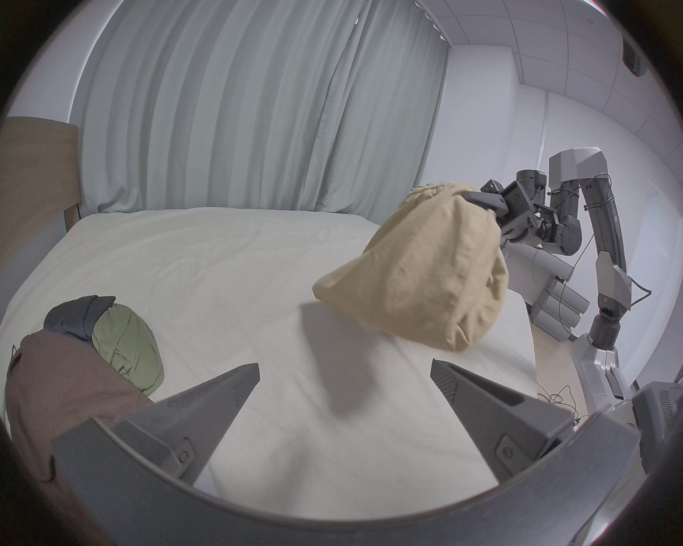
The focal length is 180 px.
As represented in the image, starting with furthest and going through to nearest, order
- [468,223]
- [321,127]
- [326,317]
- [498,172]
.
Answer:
1. [498,172]
2. [321,127]
3. [326,317]
4. [468,223]

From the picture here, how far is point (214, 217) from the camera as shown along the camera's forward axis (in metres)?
0.729

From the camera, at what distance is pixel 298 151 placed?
108.5cm

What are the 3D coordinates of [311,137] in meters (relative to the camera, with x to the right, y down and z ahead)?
(-0.203, -0.923, 1.063)

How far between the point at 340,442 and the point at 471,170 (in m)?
2.458

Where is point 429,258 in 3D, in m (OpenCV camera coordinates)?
(0.083, -0.015, 0.163)

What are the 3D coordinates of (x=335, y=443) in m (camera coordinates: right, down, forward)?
(-0.006, 0.189, 0.161)

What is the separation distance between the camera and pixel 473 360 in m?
0.318

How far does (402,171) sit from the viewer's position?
167.7 cm

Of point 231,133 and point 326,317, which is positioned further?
point 231,133

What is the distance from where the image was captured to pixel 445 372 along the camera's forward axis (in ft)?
0.261

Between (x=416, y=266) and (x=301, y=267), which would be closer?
(x=416, y=266)

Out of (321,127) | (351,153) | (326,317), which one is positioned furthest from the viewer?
(351,153)

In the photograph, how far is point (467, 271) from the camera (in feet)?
0.449

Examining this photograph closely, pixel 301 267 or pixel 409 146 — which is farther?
pixel 409 146

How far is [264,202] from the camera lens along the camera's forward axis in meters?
1.101

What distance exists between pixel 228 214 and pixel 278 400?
930 millimetres

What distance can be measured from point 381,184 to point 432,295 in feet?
5.759

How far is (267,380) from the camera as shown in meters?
0.210

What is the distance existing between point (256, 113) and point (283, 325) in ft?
3.795

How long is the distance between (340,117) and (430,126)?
48.22 inches

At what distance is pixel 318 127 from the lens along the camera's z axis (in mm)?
1031

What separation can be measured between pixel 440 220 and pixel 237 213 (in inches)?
39.15
